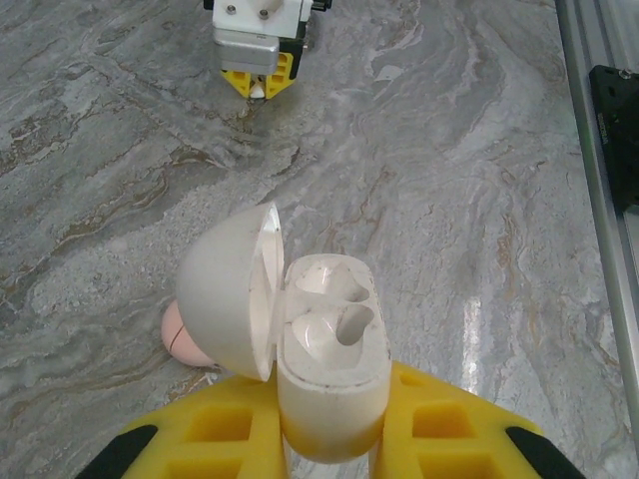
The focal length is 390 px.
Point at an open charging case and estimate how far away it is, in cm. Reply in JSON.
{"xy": [334, 379], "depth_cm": 6.1}
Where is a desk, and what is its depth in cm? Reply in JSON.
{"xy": [479, 200], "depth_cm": 33.9}
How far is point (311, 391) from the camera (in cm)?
6.0
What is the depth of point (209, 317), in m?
0.063
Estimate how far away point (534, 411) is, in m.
0.258
